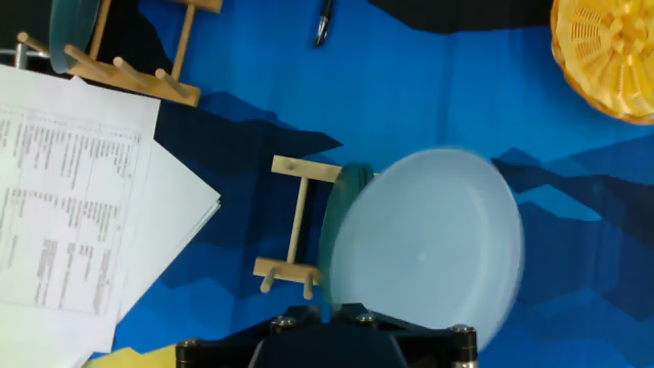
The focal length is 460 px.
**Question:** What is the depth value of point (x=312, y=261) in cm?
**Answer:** ~54.3 centimeters

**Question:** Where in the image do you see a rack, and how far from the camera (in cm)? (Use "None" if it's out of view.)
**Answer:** (x=296, y=221), 53.8 centimeters

